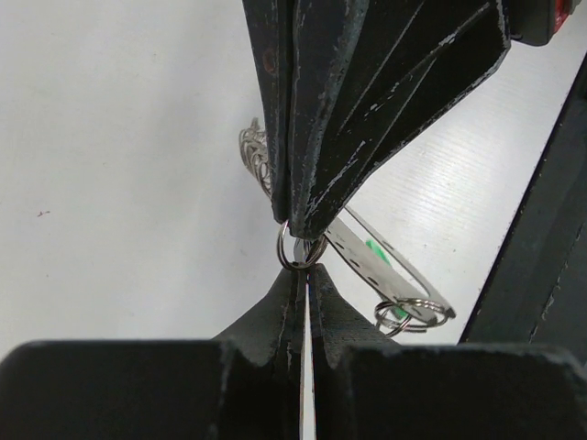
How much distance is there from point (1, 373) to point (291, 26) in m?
0.079

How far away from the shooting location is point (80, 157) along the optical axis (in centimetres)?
36.2

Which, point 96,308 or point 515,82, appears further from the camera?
point 96,308

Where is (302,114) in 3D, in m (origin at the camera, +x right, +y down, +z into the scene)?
(0.002, -0.025, 0.094)

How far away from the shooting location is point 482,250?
1.222 feet

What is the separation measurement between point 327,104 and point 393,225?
0.972ft

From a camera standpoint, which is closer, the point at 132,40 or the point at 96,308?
the point at 132,40

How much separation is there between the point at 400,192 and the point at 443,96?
0.259 meters

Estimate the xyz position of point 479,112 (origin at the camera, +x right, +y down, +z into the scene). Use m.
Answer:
(0.170, -0.098, 0.355)

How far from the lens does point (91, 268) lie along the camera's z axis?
375mm

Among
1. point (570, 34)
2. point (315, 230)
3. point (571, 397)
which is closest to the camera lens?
point (571, 397)

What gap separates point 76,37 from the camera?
0.348 meters

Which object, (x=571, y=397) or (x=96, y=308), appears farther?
(x=96, y=308)

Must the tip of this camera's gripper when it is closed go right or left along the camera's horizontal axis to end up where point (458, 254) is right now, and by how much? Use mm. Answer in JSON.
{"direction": "right", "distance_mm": 152}

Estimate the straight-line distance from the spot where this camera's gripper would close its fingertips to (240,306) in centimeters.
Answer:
24.6

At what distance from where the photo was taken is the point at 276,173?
11.4 cm

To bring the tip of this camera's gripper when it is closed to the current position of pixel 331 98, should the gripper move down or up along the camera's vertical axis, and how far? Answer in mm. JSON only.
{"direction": "up", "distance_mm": 46}

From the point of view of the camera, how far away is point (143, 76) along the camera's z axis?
1.156 ft

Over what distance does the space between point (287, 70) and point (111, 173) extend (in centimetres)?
31.6

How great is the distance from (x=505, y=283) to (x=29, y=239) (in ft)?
1.476

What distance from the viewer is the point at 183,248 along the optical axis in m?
0.373

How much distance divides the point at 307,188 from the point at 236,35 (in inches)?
11.33

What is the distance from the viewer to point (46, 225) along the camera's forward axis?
37.0 cm

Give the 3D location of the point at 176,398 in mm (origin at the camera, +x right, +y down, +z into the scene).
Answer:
(-9, 14, 31)

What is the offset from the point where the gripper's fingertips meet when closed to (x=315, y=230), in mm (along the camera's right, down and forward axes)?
(1, -16, -25)

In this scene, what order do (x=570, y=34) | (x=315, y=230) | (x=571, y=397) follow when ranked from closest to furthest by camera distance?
(x=571, y=397)
(x=315, y=230)
(x=570, y=34)

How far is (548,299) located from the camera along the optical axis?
379 mm
